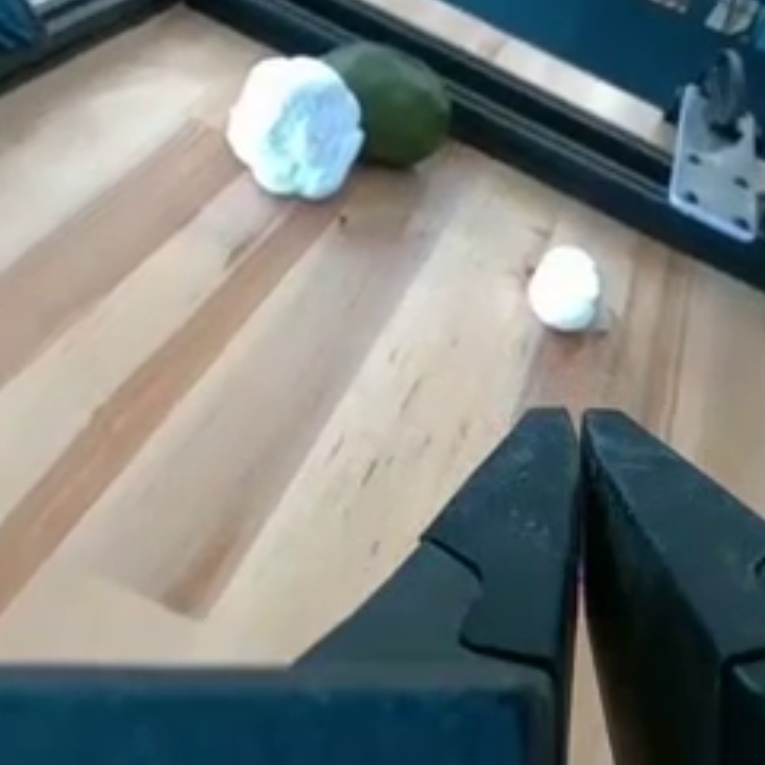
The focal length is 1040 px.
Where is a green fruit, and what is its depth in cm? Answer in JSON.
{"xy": [403, 94], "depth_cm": 47.6}
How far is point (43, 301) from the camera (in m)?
0.339
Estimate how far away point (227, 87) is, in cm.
49.6
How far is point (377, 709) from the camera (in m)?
0.035
